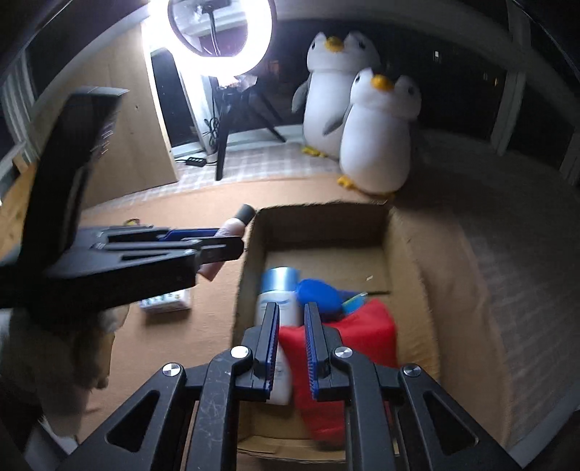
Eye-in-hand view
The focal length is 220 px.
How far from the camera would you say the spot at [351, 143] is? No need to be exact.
30 centimetres
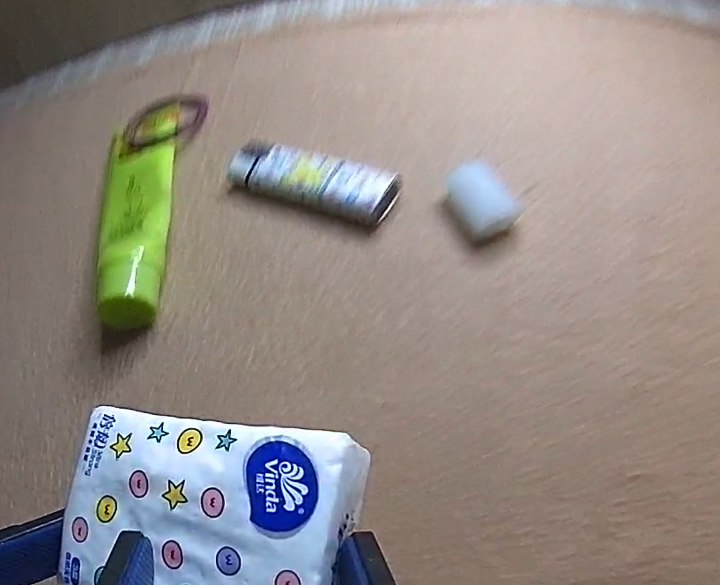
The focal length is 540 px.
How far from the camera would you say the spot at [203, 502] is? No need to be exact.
11 centimetres
